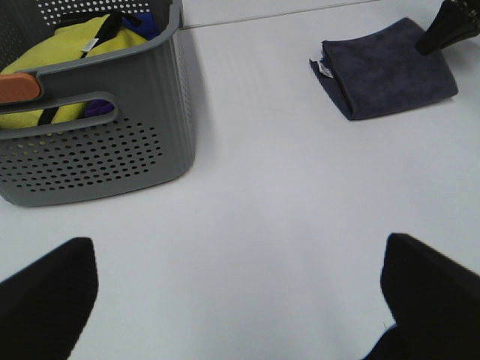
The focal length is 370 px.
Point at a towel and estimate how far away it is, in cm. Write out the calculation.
Position in the image: (386, 67)
Opposite edges: (323, 88), (442, 54)
Size in the image = √((442 - 323)² + (88 - 54)²) = 124 px
True size ≈ 17.0 cm
Depth = focal length · true size / size in the image = 370 · 17.0 / 124 = 50.7 cm
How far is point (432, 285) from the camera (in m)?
0.095
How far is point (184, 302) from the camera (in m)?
0.351
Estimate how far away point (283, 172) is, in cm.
44.4
